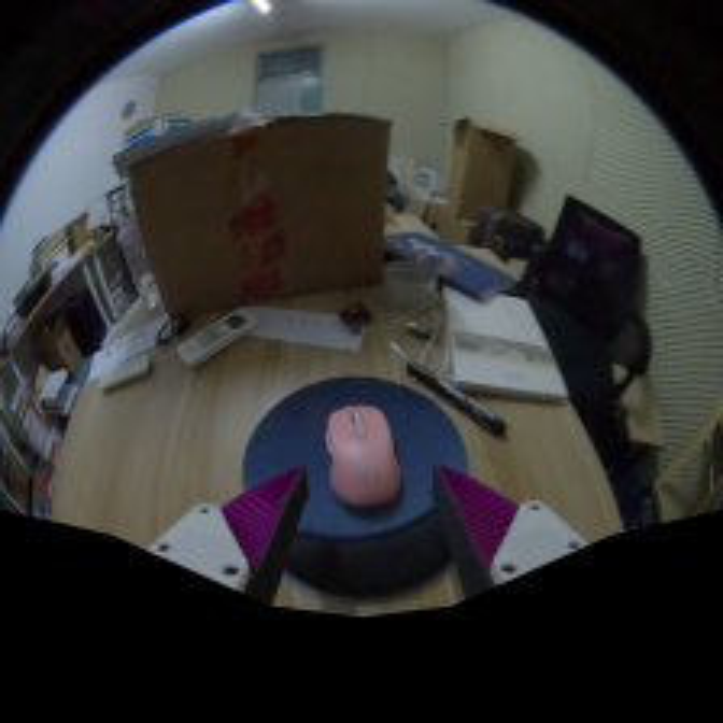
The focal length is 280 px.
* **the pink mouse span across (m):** 0.051
